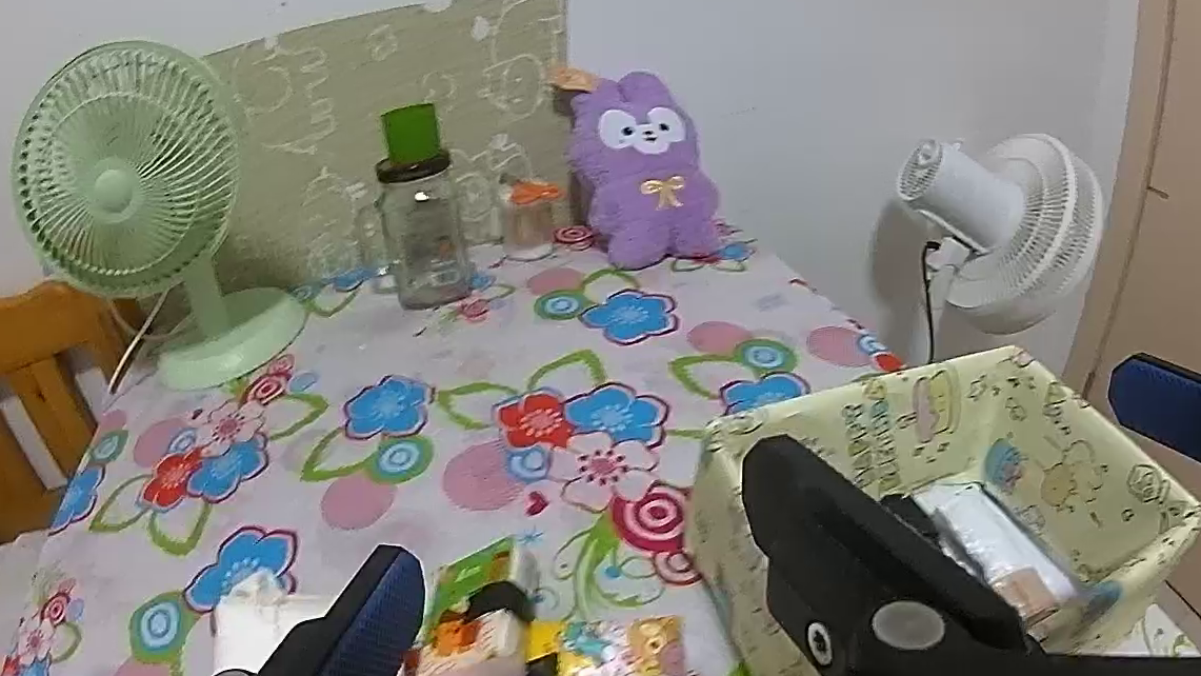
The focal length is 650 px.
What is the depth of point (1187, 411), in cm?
11.1
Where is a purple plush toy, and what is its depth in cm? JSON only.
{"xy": [632, 141], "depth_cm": 62.1}
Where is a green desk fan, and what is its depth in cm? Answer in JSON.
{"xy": [123, 170], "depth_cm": 33.6}
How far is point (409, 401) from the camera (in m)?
0.467
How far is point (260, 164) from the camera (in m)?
0.574
